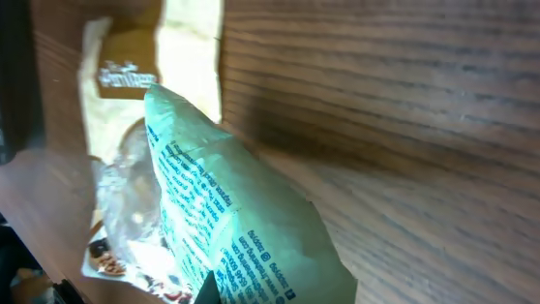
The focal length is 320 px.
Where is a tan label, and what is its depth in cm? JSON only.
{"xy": [127, 73], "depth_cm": 21.3}
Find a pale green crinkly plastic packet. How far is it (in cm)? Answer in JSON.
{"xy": [245, 228], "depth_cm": 7.7}
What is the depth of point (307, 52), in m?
0.151
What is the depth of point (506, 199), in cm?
11.6
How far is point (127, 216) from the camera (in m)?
0.236
